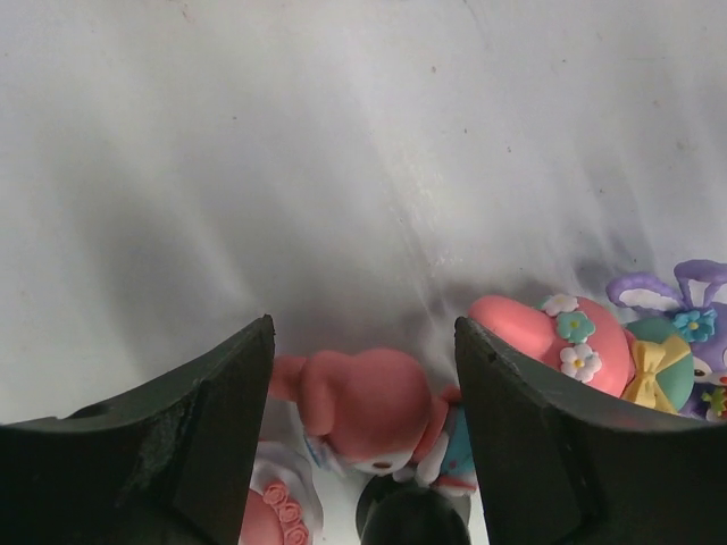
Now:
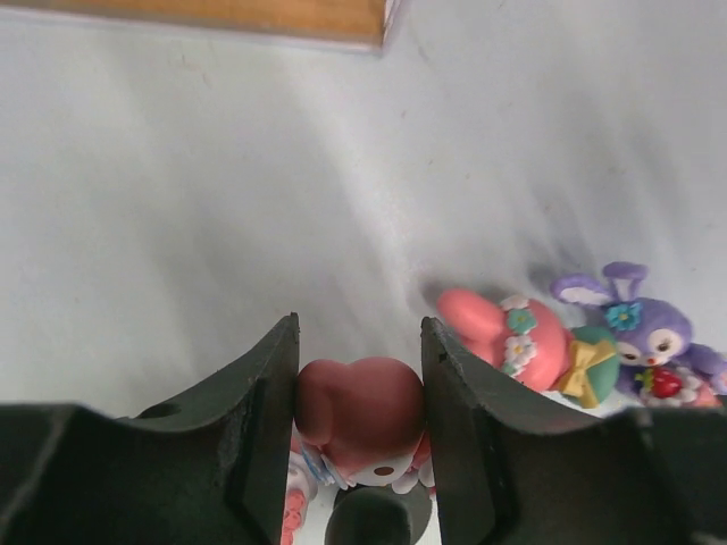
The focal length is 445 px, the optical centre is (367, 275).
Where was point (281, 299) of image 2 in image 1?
[277, 295]
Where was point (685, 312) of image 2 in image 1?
out of view
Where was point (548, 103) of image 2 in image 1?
[609, 62]
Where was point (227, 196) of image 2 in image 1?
[213, 167]
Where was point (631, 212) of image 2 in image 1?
[700, 199]
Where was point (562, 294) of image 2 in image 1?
[621, 297]
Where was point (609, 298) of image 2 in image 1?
[677, 302]
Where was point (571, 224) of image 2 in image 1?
[629, 211]
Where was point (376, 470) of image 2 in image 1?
moved
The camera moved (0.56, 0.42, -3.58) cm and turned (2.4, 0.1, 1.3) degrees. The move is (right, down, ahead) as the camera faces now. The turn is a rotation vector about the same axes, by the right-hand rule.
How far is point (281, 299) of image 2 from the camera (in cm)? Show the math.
Same point in image 1: (277, 295)
Lens distortion: small
Without the rotation = (277, 295) rotated by (-2.4, -0.1, -1.3) degrees = (277, 316)
Parallax in y = 316 - 299 = 17 px
Pixels from centre = 316 - 275 = 41 px
Depth = (focal length * move down - pixels from centre * move ahead) / parallax = (445 * 0.42 - 41 * (-3.58)) / 17 = (186.9 - (-146.78)) / 17 = 333.68 / 17 = 19.6 cm
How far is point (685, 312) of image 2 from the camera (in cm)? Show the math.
Same point in image 1: out of view, so can't triangulate
Depth by eye: about 22.9 cm
